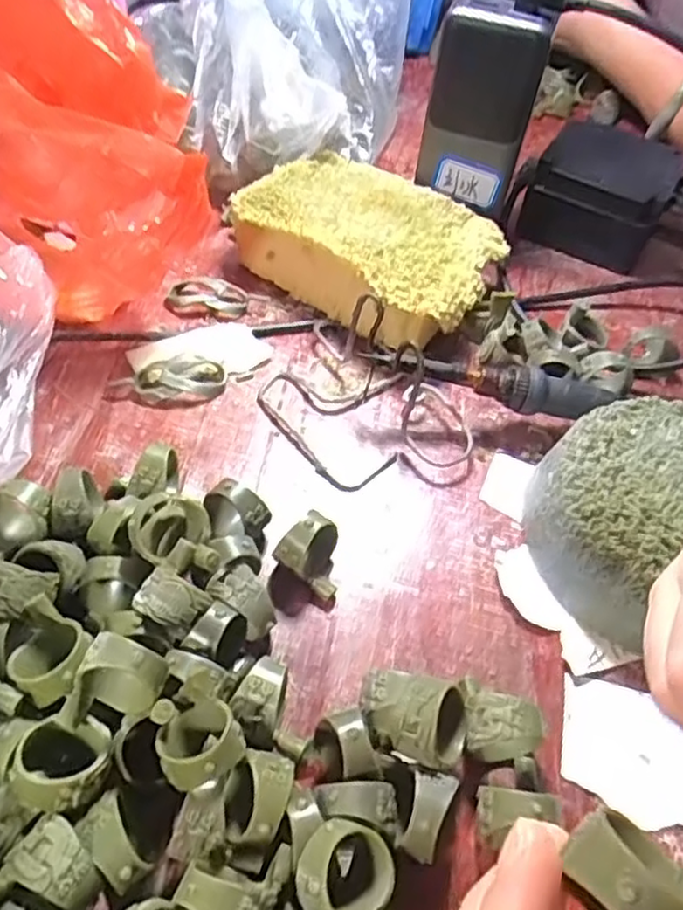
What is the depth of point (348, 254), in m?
0.362
